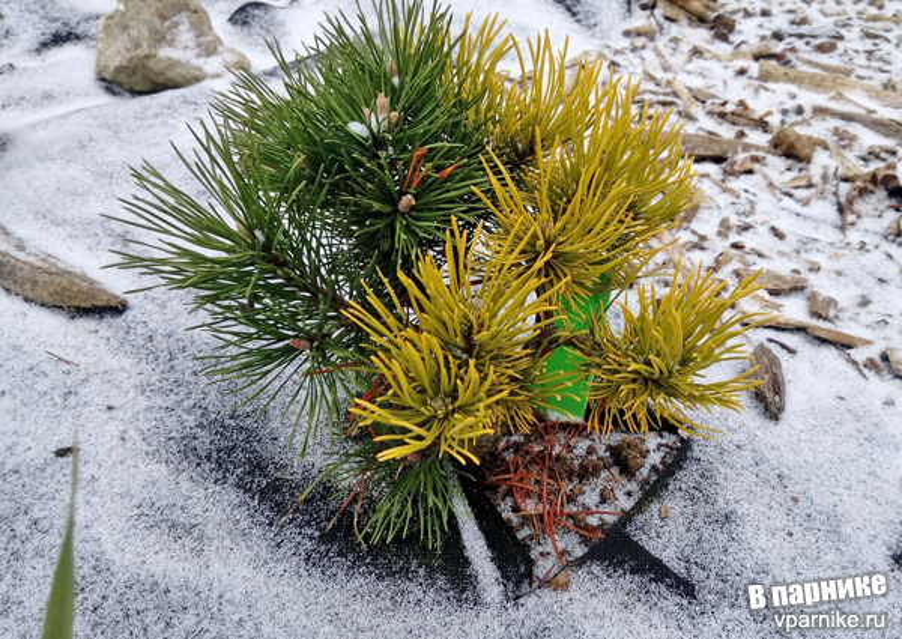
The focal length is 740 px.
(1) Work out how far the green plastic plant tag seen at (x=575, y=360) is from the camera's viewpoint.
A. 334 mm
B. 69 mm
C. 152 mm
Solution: A
